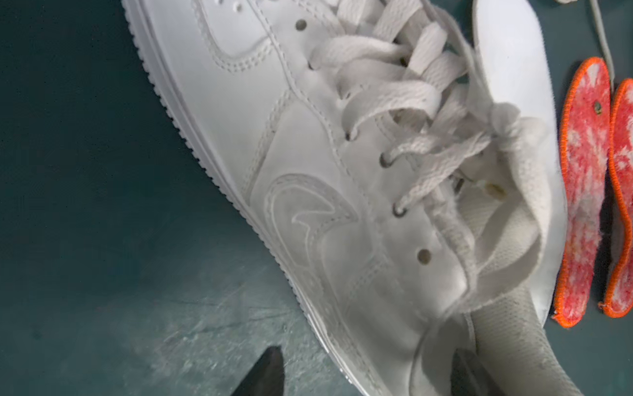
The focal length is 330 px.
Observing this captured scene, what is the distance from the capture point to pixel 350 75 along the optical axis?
10.9 cm

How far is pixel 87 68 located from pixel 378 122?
11.9 cm

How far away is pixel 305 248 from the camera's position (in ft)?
0.37

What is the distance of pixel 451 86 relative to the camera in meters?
0.11

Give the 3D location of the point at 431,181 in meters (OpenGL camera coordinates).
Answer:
(0.033, 0.004, -0.091)

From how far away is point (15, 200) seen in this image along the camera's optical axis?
141 millimetres

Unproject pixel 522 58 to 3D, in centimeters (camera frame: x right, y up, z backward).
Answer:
(15.1, 9.6, -21.7)

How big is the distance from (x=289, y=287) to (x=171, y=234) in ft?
0.20

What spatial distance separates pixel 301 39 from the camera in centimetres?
11.4

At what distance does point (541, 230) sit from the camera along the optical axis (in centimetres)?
8.7

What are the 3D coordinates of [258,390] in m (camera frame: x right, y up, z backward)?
(-0.013, -0.043, -0.083)

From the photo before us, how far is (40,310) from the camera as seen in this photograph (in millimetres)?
146

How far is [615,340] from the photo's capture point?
31.3 centimetres

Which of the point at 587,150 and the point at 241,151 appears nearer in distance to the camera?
the point at 241,151

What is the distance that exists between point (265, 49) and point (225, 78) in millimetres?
16

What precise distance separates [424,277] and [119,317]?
131 millimetres

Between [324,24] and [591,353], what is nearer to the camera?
[324,24]

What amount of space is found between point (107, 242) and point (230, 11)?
10.1 cm

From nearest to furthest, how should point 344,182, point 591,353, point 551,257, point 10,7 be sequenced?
1. point 344,182
2. point 10,7
3. point 551,257
4. point 591,353

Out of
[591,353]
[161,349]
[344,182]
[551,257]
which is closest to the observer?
[344,182]

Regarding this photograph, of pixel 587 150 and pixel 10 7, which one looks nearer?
pixel 10 7

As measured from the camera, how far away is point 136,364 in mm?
159

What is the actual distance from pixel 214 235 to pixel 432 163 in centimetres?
11.2
